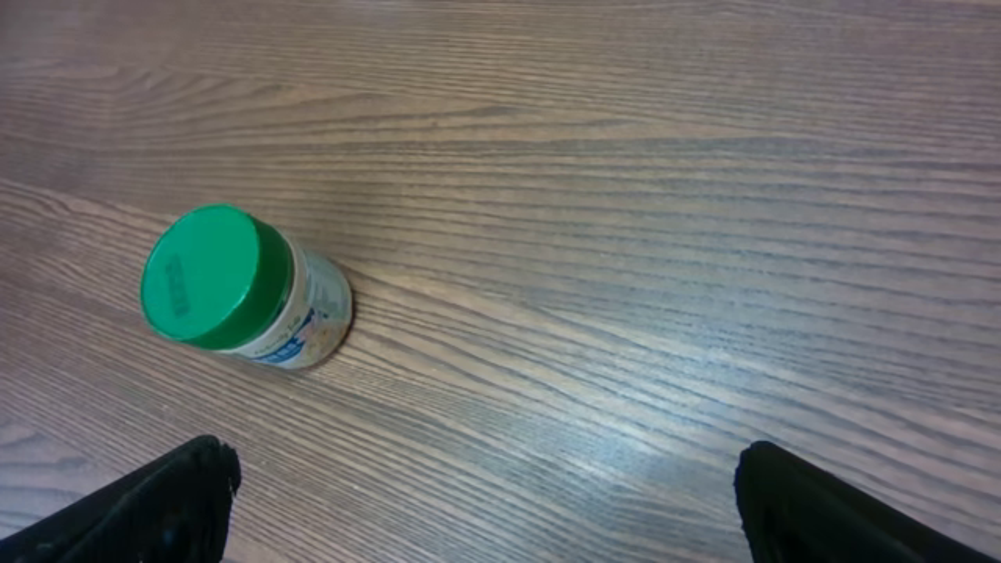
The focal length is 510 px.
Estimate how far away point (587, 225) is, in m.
0.278
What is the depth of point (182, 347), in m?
0.324
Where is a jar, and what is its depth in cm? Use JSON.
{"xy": [244, 297], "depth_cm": 21.7}
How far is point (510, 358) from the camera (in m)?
0.265
